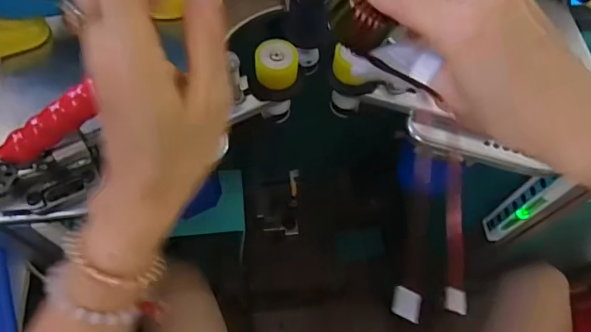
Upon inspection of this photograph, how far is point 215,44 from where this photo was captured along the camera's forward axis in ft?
0.743

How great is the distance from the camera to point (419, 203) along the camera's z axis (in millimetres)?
958

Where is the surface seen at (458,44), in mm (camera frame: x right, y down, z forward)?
(81, -60, 225)

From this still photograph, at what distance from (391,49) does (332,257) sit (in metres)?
0.784

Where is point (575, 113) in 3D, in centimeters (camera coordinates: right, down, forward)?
(13.0, -2.4, 21.1)

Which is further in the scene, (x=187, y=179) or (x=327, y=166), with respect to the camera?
(x=327, y=166)

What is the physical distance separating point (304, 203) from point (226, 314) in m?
0.308

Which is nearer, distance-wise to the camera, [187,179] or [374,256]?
[187,179]

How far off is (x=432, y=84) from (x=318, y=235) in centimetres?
77.4

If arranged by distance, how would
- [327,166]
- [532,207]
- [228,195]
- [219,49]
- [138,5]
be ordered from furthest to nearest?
[327,166] → [228,195] → [532,207] → [219,49] → [138,5]

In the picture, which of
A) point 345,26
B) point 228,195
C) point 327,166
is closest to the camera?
point 345,26

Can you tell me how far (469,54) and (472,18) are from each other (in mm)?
17

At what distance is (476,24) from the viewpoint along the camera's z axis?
21.7 centimetres

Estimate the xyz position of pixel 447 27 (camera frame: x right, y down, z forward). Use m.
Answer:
(0.075, -0.069, 0.225)

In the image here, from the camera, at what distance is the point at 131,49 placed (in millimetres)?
208

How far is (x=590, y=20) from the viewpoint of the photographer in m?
0.589

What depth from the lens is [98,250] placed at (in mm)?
244

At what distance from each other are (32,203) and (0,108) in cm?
11.2

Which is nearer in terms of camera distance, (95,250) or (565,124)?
(565,124)

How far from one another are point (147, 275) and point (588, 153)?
0.781 ft

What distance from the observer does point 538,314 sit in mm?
575

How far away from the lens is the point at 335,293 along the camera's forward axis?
1005 mm

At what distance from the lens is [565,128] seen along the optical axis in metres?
0.216
